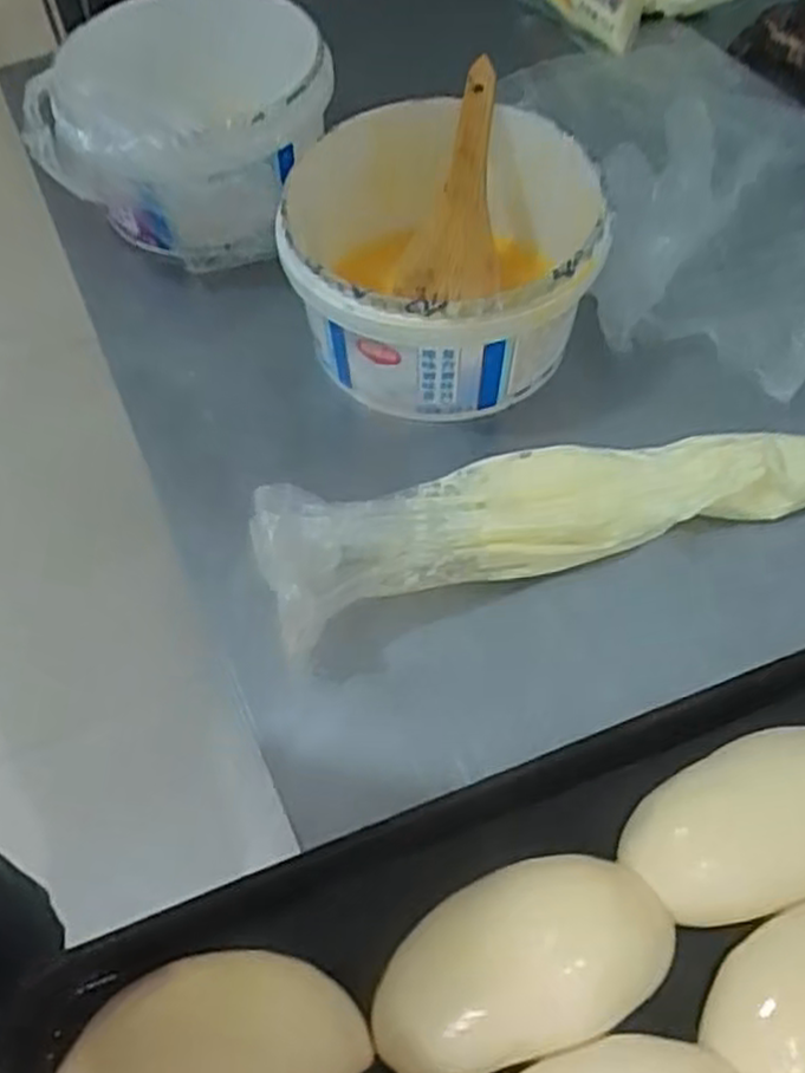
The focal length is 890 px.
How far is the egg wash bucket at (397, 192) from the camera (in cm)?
62.0
